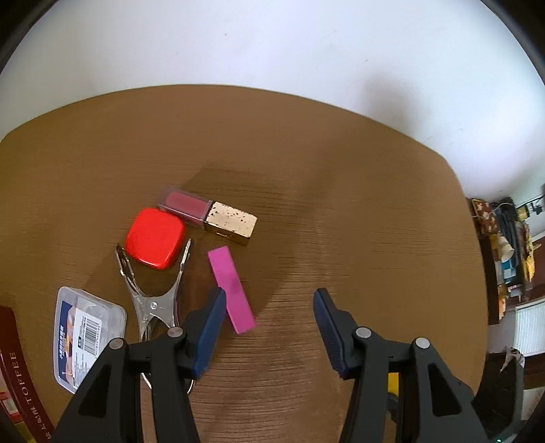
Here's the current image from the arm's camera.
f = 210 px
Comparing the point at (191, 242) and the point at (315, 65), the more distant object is the point at (315, 65).
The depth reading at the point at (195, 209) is 15.3 centimeters.
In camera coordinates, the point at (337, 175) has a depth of 22.3 centimeters.
